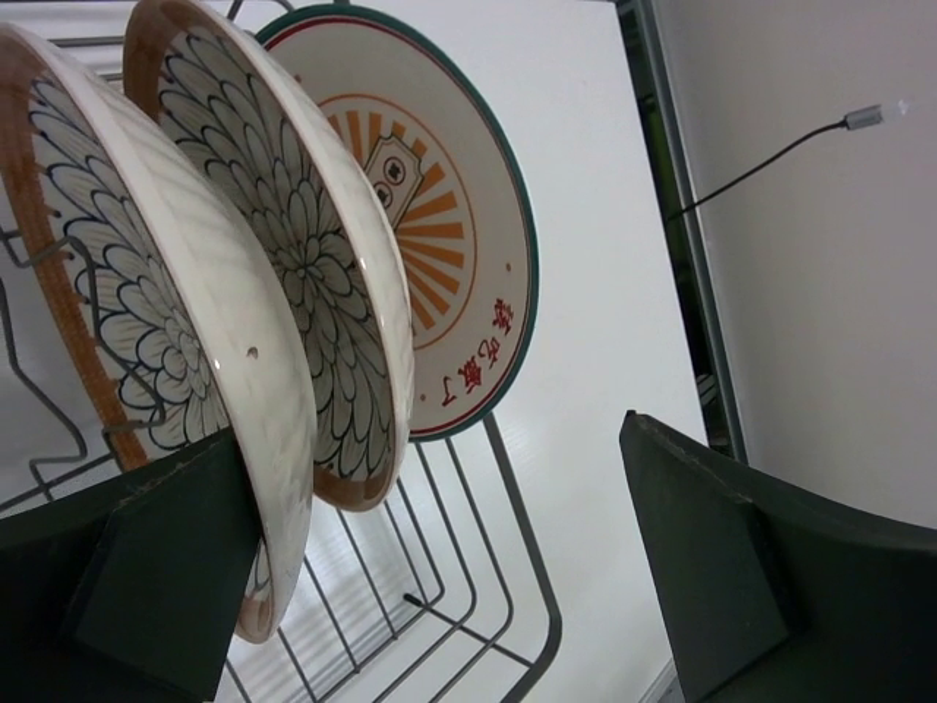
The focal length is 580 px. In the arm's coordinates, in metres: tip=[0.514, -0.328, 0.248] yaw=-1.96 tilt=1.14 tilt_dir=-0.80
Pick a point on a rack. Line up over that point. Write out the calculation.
Rack: at (425, 601)
Spot straight below the gripper: (388, 423)
Error right in the image ≈ 0.162 m
Error up in the image ≈ -0.131 m
Image right, in the arm's axes = (cos(yaw), sin(yaw)) = (cos(-1.96), sin(-1.96)) = (-0.379, -0.925)
Image up, in the arm's axes = (-sin(yaw), cos(yaw)) = (0.925, -0.379)
Move = error right × image right + error up × image up = 0.162 × (-0.379, -0.925) + (-0.131) × (0.925, -0.379) = (-0.183, -0.100) m
Goal = tip + move = (0.514, -0.328) + (-0.183, -0.100) = (0.331, -0.428) m
Length of the move = √((-0.183)² + (-0.100)²) = 0.209 m
Already lined up (within 0.02 m)? 0.209 ≥ 0.02, so no
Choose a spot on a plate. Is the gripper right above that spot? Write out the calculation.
Plate: at (199, 76)
Spot straight below the gripper: (388, 423)
Error right in the image ≈ -0.036 m
Error up in the image ≈ 0.136 m
Image right, in the arm's axes = (cos(yaw), sin(yaw)) = (cos(-1.96), sin(-1.96)) = (-0.379, -0.925)
Image up, in the arm's axes = (-sin(yaw), cos(yaw)) = (0.925, -0.379)
Move = error right × image right + error up × image up = -0.036 × (-0.379, -0.925) + 0.136 × (0.925, -0.379) = (0.139, -0.018) m
Goal = tip + move = (0.514, -0.328) + (0.139, -0.018) = (0.653, -0.346) m
Length of the move = √(0.139² + (-0.018)²) = 0.140 m
Lined up (within 0.02 m)? 0.140 ≥ 0.02, so no
